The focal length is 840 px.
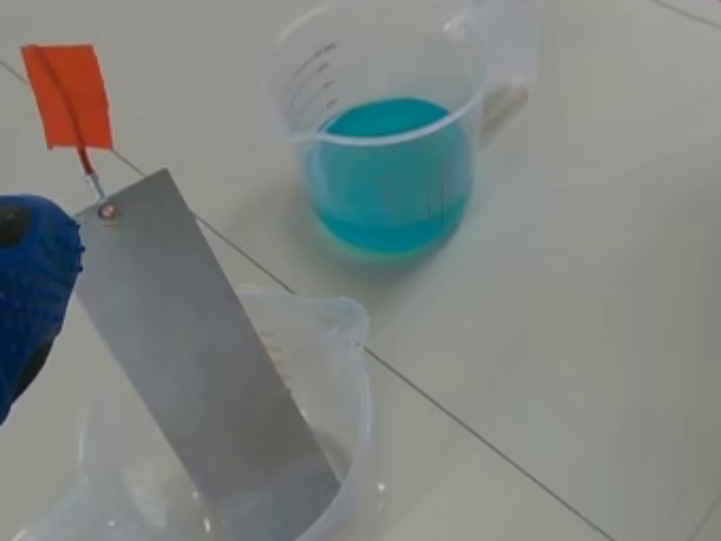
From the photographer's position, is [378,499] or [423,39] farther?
[423,39]

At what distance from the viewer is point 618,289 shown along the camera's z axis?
1.175 feet

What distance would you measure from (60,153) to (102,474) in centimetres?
24.3

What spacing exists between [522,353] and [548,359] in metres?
0.01

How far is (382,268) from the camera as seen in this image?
0.38 meters

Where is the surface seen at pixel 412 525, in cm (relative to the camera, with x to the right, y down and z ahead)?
(1.9, 9.4, 31.8)

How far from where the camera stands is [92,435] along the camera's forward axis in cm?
26.8

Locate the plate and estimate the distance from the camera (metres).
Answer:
(202, 363), 0.286 metres

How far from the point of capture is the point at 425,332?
361 mm

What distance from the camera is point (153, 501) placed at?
287mm

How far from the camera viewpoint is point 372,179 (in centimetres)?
33.5

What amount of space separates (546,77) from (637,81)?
45 mm

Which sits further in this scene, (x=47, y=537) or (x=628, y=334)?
(x=628, y=334)

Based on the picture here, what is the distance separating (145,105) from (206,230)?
10.3 centimetres

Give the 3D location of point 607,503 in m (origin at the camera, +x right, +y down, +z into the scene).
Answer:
(0.089, 0.084, 0.312)

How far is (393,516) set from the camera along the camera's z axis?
322 mm

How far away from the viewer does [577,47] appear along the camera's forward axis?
0.44 metres
